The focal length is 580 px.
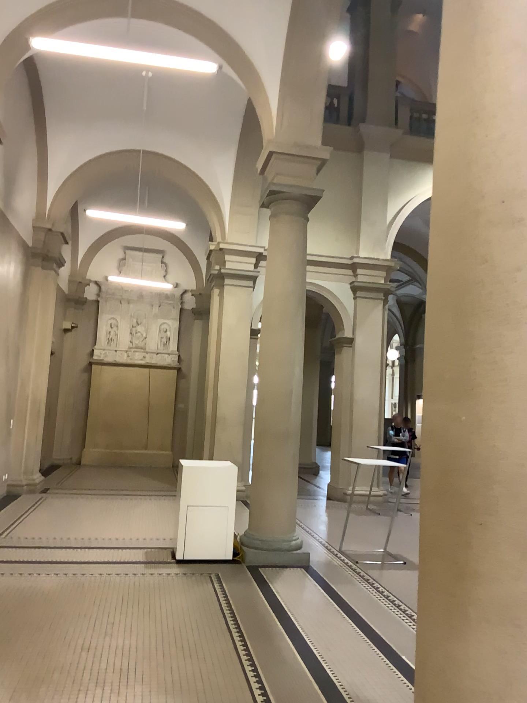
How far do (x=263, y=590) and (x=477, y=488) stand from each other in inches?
124

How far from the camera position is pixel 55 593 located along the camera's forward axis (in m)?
4.58

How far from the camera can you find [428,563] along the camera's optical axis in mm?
2443

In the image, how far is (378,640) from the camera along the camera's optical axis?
414cm

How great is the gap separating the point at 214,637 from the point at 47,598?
1373mm

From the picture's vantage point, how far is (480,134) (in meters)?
2.56

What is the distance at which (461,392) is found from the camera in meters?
2.47

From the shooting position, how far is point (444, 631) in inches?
92.7

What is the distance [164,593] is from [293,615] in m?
1.08

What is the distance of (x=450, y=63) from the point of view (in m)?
2.70

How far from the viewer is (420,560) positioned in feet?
8.15

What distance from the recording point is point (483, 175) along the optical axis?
252cm

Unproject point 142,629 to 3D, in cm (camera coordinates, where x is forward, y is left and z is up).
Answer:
(413, 85, -202)

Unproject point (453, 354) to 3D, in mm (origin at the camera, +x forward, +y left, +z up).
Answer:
(2521, -823, -45)

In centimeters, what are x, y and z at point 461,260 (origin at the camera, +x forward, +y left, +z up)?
(254, -86, 36)
